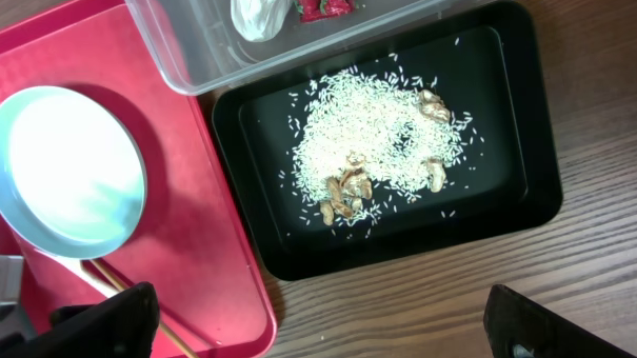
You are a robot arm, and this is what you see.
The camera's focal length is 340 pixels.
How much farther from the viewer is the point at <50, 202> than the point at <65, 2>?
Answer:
0.062 meters
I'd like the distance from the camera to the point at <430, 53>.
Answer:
0.300 meters
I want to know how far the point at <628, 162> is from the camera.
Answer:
0.302 meters
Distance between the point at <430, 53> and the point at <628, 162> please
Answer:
0.204 meters
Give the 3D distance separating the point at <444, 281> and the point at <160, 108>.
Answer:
0.338 meters
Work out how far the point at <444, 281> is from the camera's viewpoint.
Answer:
0.349 meters
